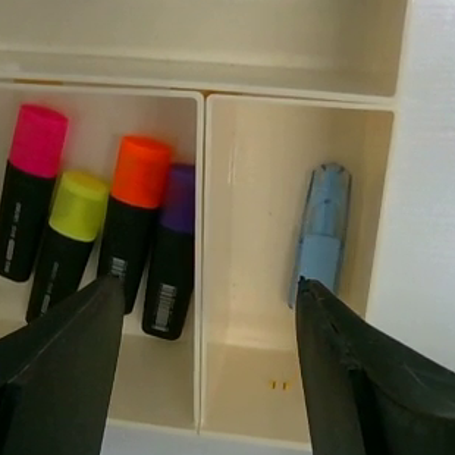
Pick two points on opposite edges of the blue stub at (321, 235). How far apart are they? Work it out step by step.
True size ≈ 2.3 cm
Opposite edges: (300, 233), (345, 239)
Apparent size = √((345 - 300)² + (239 - 233)²) = 45 px
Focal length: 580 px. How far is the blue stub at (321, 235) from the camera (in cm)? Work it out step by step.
Depth = focal length × true size / apparent size = 580 × 2.3 / 45 = 29.6 cm
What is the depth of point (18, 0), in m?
0.288
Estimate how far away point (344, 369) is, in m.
0.091
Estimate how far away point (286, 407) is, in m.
0.297
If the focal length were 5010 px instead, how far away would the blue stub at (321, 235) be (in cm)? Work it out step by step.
Depth = focal length × true size / apparent size = 5010 × 2.3 / 45 = 256.1 cm
